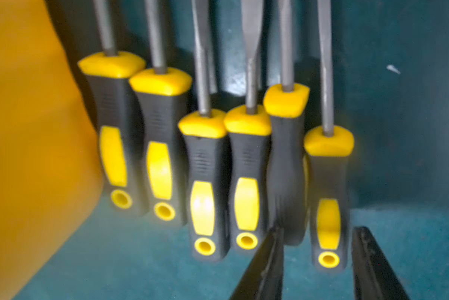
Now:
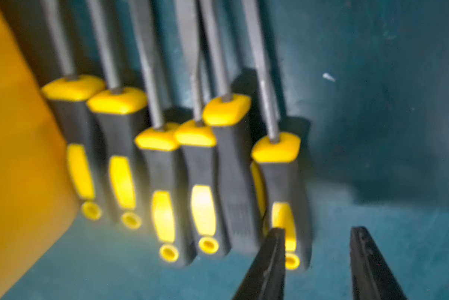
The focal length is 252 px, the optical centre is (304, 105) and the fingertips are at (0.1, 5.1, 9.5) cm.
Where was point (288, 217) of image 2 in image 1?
[334, 214]
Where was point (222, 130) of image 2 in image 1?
[281, 121]
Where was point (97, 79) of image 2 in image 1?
[138, 57]
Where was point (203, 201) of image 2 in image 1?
[247, 195]
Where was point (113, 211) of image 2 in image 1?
[146, 201]
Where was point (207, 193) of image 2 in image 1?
[252, 186]
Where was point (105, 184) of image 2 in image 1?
[139, 171]
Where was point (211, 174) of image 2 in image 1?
[260, 166]
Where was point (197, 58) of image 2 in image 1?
[258, 40]
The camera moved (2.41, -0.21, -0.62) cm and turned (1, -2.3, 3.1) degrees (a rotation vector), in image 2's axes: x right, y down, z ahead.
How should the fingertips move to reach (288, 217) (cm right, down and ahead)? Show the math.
Same point in image 1: (334, 214)
Lens distortion: small
Corrected for the turn = (334, 214) rotated by (-1, 2.3, -3.1) degrees = (351, 218)
Parallax in x = 351 - 288 = 63 px
Pixels from centre = 351 - 304 = 47 px
Depth = (focal length · move right - pixels from centre · move ahead) / parallax = (252 · 2.41 - 47 · (-0.62)) / 63 = (607.32 - (-29.14)) / 63 = 636.46 / 63 = 10.1 cm
Right of the camera ≈ -0.7 cm
Down from the camera ≈ 4.2 cm
From the fingertips = (right, down, depth) - fingertips = (-0.7, 4.2, 10.1) - (0.1, 5.1, 9.5) = (-0.8, -0.9, 0.6) cm
Between the fingers? maybe
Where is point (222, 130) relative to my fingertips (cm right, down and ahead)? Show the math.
Same point in image 1: (281, 121)
Lens distortion: small
Corrected for the turn = (281, 121) rotated by (-1, 2.3, -3.1) degrees = (292, 126)
Parallax in x = 292 - 222 = 70 px
Pixels from centre = 292 - 304 = -12 px
Depth = (focal length · move right - pixels from centre · move ahead) / parallax = (252 · 2.41 - (-12) · (-0.62)) / 70 = (607.32 - 7.44) / 70 = 599.88 / 70 = 8.6 cm
Right of the camera = (x - centre x) · depth / focal length = (222 - 304) · 8.6 / 252 = -2.8 cm
Down from the camera = (y - centre y) · depth / focal length = (130 - 105) · 8.6 / 252 = 0.9 cm
From the fingertips = (right, down, depth) - fingertips = (-2.8, 0.9, 8.6) - (0.1, 5.1, 9.5) = (-2.9, -4.2, -0.9) cm
Between the fingers? no
